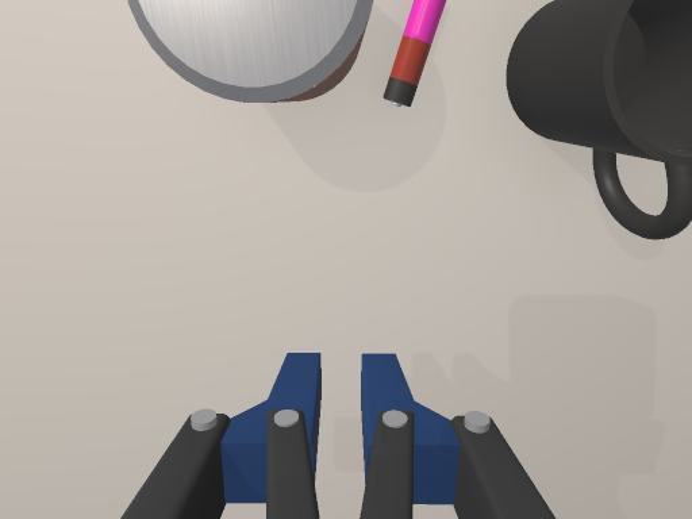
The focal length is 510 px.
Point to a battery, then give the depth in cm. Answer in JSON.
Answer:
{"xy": [414, 52], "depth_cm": 23.3}

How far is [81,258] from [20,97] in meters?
0.09

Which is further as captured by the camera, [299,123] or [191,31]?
[299,123]

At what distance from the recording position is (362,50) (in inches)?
9.69

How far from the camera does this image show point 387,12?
0.24 meters

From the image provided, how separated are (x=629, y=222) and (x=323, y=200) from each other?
0.14 meters

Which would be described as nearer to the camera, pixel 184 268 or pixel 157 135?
pixel 157 135

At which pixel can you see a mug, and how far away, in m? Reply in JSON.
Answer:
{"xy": [584, 103], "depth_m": 0.175}

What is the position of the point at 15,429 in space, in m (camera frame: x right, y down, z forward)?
(-0.201, 0.103, 0.310)

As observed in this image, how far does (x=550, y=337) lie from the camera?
292mm

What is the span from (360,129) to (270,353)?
0.446 ft

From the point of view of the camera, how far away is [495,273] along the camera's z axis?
0.28 metres

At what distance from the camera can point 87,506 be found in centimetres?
32.8

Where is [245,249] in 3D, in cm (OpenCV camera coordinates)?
(-5.5, -0.5, 27.6)

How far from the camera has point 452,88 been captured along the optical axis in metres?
0.25

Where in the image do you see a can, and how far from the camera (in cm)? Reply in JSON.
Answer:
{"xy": [256, 43], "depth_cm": 13.2}

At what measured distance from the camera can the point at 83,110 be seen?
0.833 feet

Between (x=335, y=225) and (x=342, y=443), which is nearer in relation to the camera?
(x=335, y=225)

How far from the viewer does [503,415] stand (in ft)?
1.01

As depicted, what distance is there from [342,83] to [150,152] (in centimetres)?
10.4
